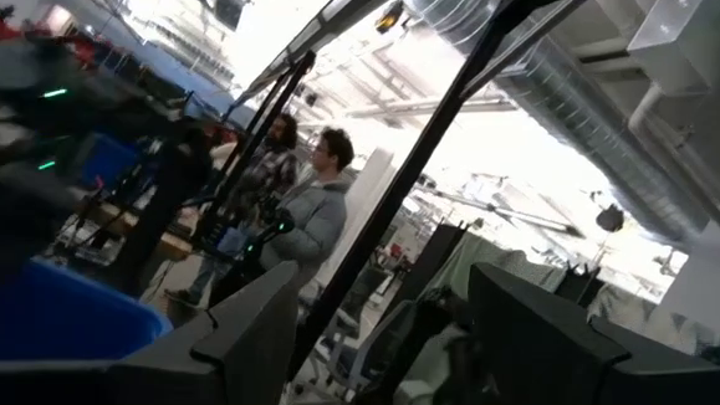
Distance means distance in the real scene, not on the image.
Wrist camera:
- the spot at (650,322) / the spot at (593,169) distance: 1.5 m
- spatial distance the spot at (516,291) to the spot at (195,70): 5.8 m
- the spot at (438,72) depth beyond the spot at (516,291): 3.7 m
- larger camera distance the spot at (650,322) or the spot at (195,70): The spot at (195,70)
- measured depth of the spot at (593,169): 3.2 m
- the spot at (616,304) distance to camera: 2.1 m
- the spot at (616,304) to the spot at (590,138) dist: 1.3 m
